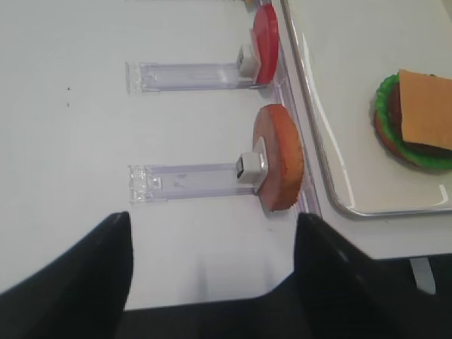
**How do I get my jaws over to the tray at <360, 29>? Need all three directions. Report lengths in millimetres. Use signs: + is right and down and forward.**
(196, -29, 399)

**L/R offset to the pale orange cheese slice at <426, 94> from the tips in millimetres? Count right as positive.**
225

**What's the approach-axis offset to the pale orange cheese slice at <426, 94> from the fingertips in millimetres?**
274

